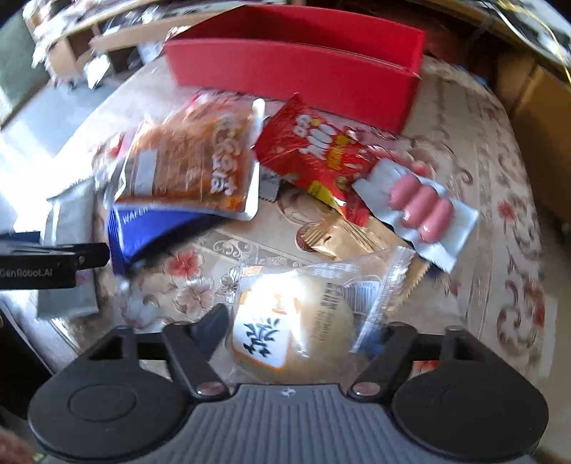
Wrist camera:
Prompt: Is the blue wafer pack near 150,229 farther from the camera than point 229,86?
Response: no

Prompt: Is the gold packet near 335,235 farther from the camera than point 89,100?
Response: no

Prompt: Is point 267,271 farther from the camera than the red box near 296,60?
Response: no

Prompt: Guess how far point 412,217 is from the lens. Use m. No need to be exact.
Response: 0.17

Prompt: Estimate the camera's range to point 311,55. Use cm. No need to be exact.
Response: 18

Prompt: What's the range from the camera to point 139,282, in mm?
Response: 174

